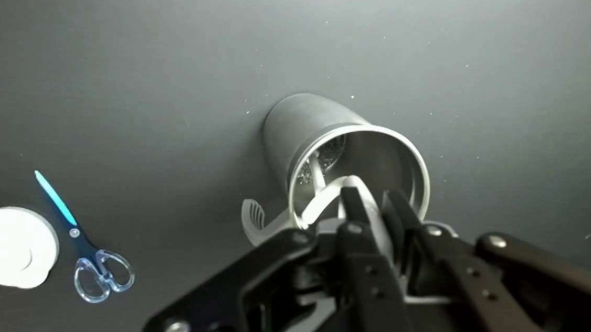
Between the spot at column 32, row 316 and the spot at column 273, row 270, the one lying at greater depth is the spot at column 32, row 316.
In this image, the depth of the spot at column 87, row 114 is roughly 411 millimetres.
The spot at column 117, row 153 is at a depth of 424 millimetres.
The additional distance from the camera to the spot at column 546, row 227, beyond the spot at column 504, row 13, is 76 millimetres.
